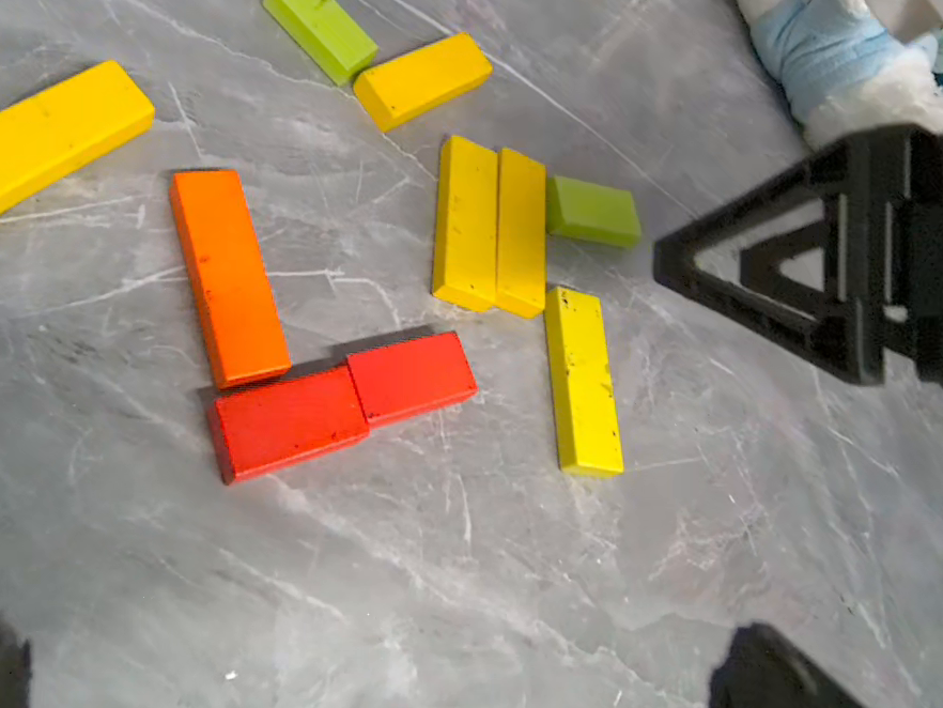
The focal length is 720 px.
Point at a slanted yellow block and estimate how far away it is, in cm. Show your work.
Position in the image: (464, 230)
Edges: (464, 307), (466, 140)
Size in pixels = √((466 - 464)² + (307 - 140)²) = 167 px
Physical size ≈ 9.1 cm
Depth = focal length × physical size / size in pixels = 720 × 9.1 / 167 = 39.2 cm
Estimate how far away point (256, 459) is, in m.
0.272
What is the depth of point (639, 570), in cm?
34.5
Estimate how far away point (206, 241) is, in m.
0.302
